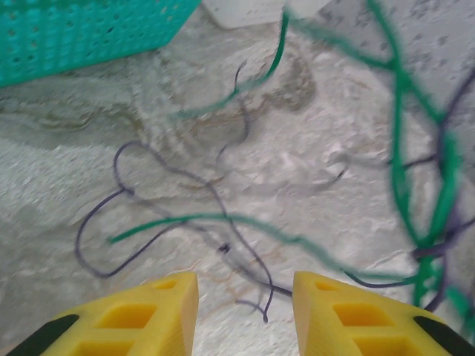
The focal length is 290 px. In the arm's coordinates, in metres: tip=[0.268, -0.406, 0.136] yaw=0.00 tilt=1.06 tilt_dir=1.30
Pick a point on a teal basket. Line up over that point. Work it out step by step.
Teal basket: pixel (48, 36)
Where the gripper would land: (165, 321)
Gap right in the image ≈ -0.106 m
Gap up in the image ≈ 0.147 m
Image right, in the arm's axes = (cos(yaw), sin(yaw)) = (cos(0.00), sin(0.00)) = (1.000, 0.000)
Image up, in the arm's axes = (-sin(yaw), cos(yaw)) = (0.000, 1.000)
Move = gap right × image right + gap up × image up = -0.106 × (1.000, 0.000) + 0.147 × (0.000, 1.000) = (-0.106, 0.147) m
Goal = tip + move = (0.268, -0.406) + (-0.106, 0.147) = (0.162, -0.259) m
Length of the move = √((-0.106)² + 0.147²) = 0.181 m
Lined up before moving (within 0.02 m)? 0.181 ≥ 0.02, so no
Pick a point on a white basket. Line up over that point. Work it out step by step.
White basket: pixel (231, 14)
Where the gripper would land: (165, 321)
Gap right in the image ≈ 0.020 m
Gap up in the image ≈ 0.301 m
Image right, in the arm's axes = (cos(yaw), sin(yaw)) = (cos(0.00), sin(0.00)) = (1.000, 0.000)
Image up, in the arm's axes = (-sin(yaw), cos(yaw)) = (0.000, 1.000)
Move = gap right × image right + gap up × image up = 0.020 × (1.000, 0.000) + 0.301 × (0.000, 1.000) = (0.020, 0.301) m
Goal = tip + move = (0.268, -0.406) + (0.020, 0.301) = (0.288, -0.105) m
Length of the move = √(0.020² + 0.301²) = 0.302 m
Lined up before moving (within 0.02 m)? 0.302 ≥ 0.02, so no
